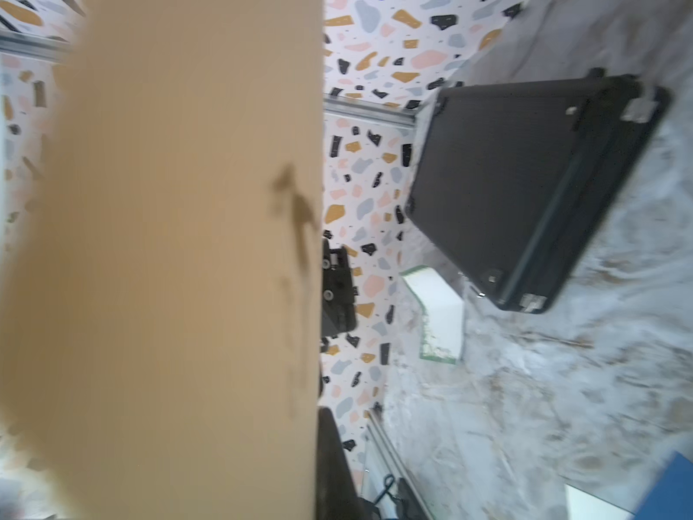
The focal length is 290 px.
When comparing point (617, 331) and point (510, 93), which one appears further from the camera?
point (510, 93)

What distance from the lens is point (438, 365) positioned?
0.525 m

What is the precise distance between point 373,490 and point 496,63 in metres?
0.865

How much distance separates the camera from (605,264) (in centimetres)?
29.2

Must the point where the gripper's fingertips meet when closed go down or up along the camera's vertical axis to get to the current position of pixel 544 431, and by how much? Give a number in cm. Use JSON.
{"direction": "down", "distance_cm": 11.8}

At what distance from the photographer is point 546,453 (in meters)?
0.328

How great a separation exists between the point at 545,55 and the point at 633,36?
0.325 feet

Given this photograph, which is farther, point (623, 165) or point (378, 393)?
point (378, 393)

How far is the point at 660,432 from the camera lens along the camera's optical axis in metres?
0.246

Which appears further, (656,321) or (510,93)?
(510,93)

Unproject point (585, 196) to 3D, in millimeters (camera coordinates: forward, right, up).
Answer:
(281, 208, 52)

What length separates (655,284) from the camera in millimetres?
257

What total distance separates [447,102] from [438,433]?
49.6cm

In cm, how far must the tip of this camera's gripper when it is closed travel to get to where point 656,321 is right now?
29.5

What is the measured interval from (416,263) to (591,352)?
1.179 ft

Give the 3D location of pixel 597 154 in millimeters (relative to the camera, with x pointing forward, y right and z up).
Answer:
(264, 205, 82)

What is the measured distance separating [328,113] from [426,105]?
23.4cm

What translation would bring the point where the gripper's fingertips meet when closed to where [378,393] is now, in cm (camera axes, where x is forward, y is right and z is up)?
(72.4, 9.2, -29.2)

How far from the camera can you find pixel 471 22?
47.3cm

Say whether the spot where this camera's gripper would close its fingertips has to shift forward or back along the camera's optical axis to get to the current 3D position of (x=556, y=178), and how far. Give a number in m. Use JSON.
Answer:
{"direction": "forward", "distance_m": 0.182}

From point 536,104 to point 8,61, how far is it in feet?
3.281

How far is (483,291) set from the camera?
1.145 feet

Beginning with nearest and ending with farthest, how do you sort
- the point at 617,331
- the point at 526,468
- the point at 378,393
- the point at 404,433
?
the point at 617,331 < the point at 526,468 < the point at 404,433 < the point at 378,393

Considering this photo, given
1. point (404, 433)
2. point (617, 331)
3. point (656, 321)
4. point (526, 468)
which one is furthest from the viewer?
point (404, 433)

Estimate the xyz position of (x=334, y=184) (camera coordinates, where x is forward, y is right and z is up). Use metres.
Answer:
(0.757, -0.035, 0.183)

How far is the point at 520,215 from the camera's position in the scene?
0.310 m

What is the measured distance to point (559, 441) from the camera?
0.316m
